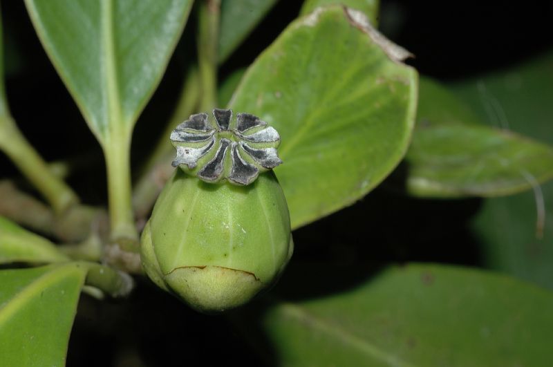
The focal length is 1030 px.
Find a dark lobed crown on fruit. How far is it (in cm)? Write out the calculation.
Position in the image: (225, 147)
Endpoints: (173, 144), (275, 150)
Size in the image = √((275 − 173)² + (150 − 144)²) = 102 px
True size ≈ 1.7 cm
Depth = focal length × true size ÷ size in the image = 1030 × 1.7 ÷ 102 = 17.2 cm
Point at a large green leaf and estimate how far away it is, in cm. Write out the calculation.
Position in the image: (331, 108)
Endpoints: (331, 8), (331, 211)
Size in the image = 211 − 8 = 203 px
True size ≈ 4.2 cm
Depth = focal length × true size ÷ size in the image = 1030 × 4.2 ÷ 203 = 21.3 cm
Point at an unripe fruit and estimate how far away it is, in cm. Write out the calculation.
Position in the image: (217, 239)
Endpoints: (144, 265), (287, 213)
Size in the image = √((287 − 144)² + (265 − 213)²) = 152 px
True size ≈ 2.5 cm
Depth = focal length × true size ÷ size in the image = 1030 × 2.5 ÷ 152 = 16.9 cm
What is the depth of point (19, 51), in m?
0.273
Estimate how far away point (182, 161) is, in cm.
17.0
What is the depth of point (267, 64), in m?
0.217
